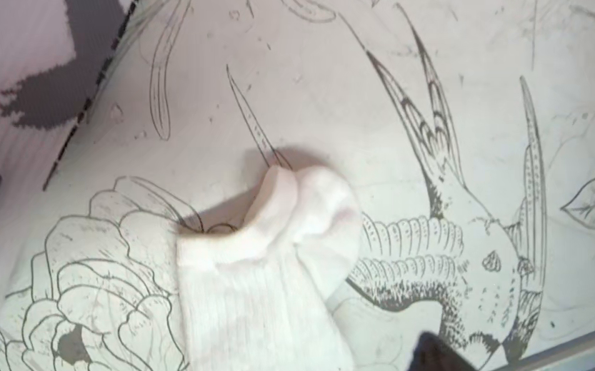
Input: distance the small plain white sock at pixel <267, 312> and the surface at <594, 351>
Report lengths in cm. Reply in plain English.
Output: Best guess: 15.5 cm.
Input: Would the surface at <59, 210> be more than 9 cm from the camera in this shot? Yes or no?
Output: yes
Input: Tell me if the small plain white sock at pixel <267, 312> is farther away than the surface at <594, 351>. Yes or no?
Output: no
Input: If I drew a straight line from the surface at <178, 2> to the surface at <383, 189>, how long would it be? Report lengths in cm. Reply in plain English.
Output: They're about 11.8 cm apart.
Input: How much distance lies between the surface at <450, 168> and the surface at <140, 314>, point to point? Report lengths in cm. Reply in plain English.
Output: It comes to 14.8 cm.
